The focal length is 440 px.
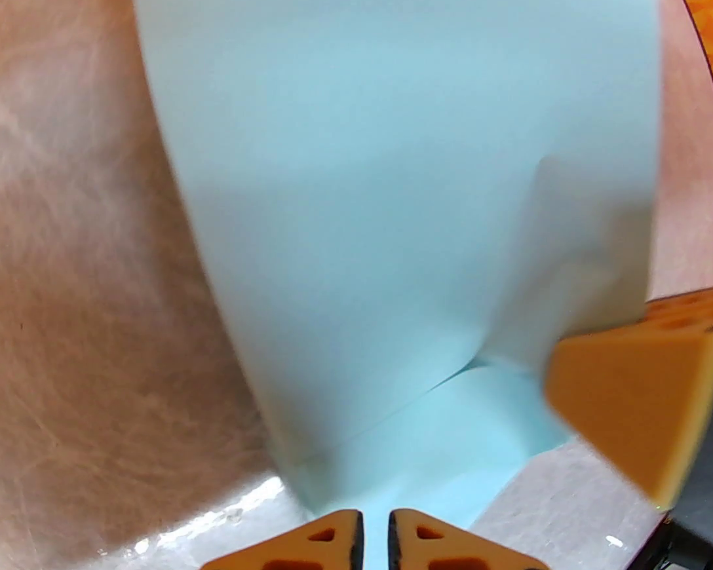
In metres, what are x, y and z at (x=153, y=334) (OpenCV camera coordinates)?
(-0.047, 0.011, 0.093)

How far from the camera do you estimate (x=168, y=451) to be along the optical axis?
0.095 metres

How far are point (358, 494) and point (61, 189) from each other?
0.115 meters

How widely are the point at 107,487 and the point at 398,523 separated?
0.071 metres

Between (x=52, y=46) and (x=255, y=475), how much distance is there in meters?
0.123

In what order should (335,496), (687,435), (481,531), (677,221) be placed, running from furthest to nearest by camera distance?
(677,221), (481,531), (335,496), (687,435)

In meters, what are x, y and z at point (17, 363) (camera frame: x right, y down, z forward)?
(-0.078, 0.017, 0.076)

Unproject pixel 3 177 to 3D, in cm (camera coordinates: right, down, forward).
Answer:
(-8.1, -2.5, 7.2)

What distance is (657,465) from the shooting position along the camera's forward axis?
0.194 feet

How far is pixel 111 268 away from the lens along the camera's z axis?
0.087m

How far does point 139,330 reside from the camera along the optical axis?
9.1 cm

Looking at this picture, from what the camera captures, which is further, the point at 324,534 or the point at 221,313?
the point at 221,313

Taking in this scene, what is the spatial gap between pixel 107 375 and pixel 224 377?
29mm

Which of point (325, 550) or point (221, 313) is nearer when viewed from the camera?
point (325, 550)

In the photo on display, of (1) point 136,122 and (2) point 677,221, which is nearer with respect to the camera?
(1) point 136,122

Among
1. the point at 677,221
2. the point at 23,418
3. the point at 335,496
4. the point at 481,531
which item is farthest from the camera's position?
the point at 677,221

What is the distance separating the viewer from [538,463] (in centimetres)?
16.3

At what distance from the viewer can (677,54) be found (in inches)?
9.79

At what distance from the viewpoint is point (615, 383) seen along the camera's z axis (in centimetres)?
7.1

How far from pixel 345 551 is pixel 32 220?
3.73 inches

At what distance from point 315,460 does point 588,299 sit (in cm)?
8.2

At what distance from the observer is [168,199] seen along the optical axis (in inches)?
3.65

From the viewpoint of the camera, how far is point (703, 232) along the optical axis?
0.262 m
